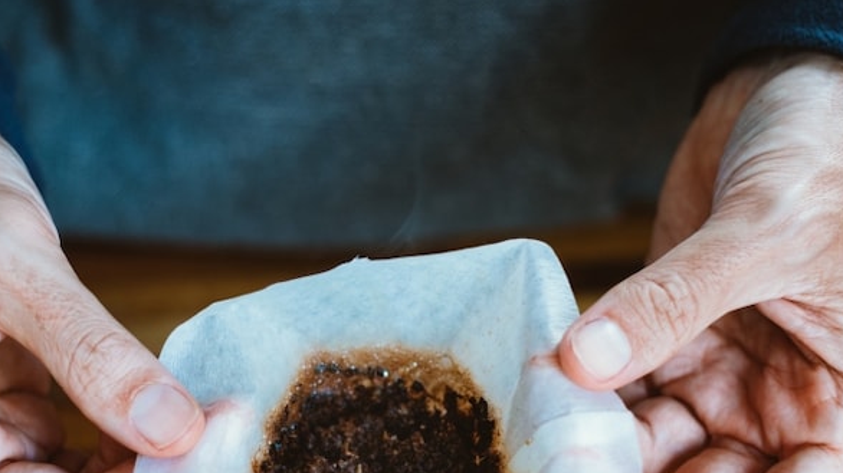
**Question:** From this vantage point, how far off is the paper coffee filter? Tell me briefly.
**Answer:** From where the picture was taken, the paper coffee filter is about 402 mm away.

**Question:** Could you work out the distance between point (275, 69) and point (507, 337)? Tell me briefly.
**Answer:** As the crow flies, point (275, 69) to point (507, 337) is 178 mm.

**Question:** Tell me the distance from the viewpoint to point (275, 69). Tell me briefly.
**Answer:** The z-distance from the camera to point (275, 69) is 522 mm.

**Question:** Given 900 mm, is point (507, 337) nearer the camera than that? Answer yes or no.
**Answer:** Yes

